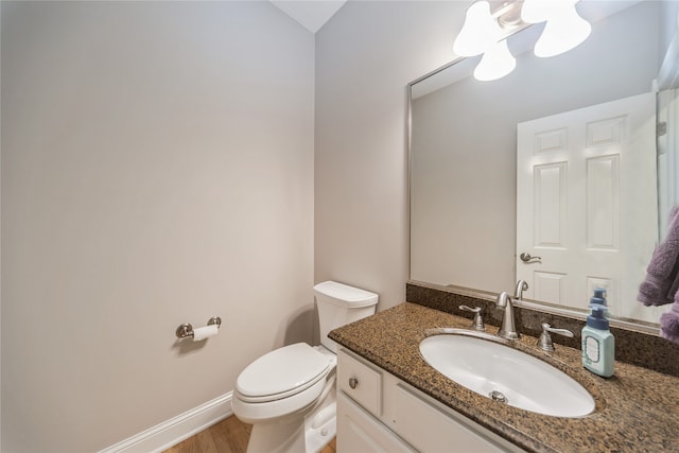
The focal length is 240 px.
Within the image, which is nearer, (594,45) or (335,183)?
(594,45)

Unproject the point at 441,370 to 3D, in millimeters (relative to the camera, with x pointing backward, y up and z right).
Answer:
(-763, -451, 320)

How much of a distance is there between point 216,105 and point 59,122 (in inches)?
25.2

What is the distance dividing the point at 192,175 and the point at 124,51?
590 millimetres

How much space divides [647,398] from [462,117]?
1.00 metres

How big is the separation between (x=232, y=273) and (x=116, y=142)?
83cm

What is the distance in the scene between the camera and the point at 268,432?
1.08 metres

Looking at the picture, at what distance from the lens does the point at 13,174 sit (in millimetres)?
911

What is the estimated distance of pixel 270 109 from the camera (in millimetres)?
1571

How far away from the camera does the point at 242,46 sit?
57.4 inches

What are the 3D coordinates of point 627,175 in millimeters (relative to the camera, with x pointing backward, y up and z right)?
(-678, 142, 801)

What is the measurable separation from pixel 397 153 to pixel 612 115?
741 millimetres

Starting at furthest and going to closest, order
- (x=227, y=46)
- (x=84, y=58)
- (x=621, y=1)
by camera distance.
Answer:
(x=227, y=46)
(x=84, y=58)
(x=621, y=1)

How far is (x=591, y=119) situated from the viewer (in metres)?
0.74

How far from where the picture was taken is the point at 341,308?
1.31 metres

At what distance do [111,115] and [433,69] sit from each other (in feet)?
4.77

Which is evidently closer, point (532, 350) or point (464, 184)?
point (532, 350)

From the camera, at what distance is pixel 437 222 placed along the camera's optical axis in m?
1.12

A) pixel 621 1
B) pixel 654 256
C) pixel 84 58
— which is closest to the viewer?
pixel 654 256

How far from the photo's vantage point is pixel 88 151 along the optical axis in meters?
1.03

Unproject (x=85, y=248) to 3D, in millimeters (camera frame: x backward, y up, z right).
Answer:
(-1039, -95, -1083)

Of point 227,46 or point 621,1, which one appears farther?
point 227,46

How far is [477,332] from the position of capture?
2.78ft
